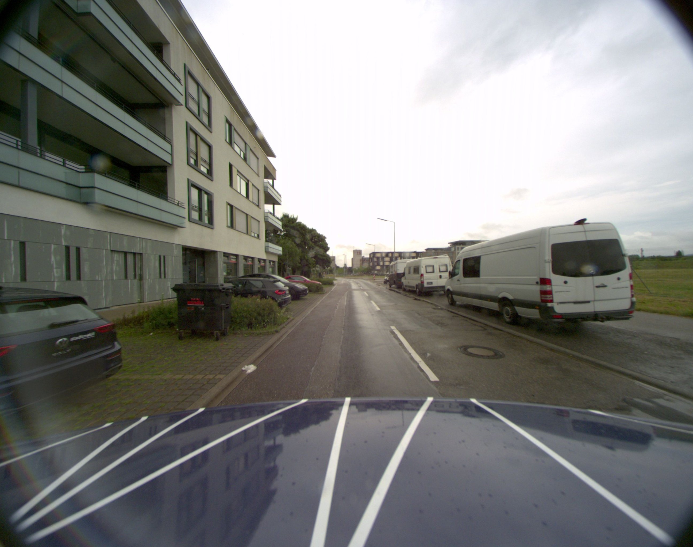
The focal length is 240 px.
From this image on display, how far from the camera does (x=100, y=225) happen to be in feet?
31.9

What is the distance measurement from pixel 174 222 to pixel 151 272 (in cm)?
298

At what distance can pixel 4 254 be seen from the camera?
7060 mm

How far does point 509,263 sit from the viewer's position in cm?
681

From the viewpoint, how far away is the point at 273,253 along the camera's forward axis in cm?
3121

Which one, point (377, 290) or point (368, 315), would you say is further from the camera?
point (377, 290)

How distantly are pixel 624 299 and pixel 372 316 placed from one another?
645 cm

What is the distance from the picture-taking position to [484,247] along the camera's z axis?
833 centimetres

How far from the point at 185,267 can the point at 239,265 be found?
18.9 feet

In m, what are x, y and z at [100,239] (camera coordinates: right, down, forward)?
(-9.95, -1.49, 9.79)

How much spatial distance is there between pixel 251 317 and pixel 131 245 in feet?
29.0

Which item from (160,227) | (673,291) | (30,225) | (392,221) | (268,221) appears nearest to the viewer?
(30,225)

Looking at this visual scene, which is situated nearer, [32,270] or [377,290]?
[32,270]

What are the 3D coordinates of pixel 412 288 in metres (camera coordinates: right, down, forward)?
(4.57, 0.85, 17.09)

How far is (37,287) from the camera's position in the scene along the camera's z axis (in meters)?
7.75

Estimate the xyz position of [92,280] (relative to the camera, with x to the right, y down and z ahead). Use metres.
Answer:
(-9.88, 0.15, 9.42)

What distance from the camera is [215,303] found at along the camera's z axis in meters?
5.65

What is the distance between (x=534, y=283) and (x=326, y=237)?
61.8 metres

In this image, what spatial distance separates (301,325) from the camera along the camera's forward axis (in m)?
8.31

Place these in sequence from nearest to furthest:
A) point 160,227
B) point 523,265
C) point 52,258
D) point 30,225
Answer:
1. point 523,265
2. point 30,225
3. point 52,258
4. point 160,227

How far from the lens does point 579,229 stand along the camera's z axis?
5.55m

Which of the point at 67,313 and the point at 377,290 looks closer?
the point at 67,313

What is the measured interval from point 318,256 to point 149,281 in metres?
49.2
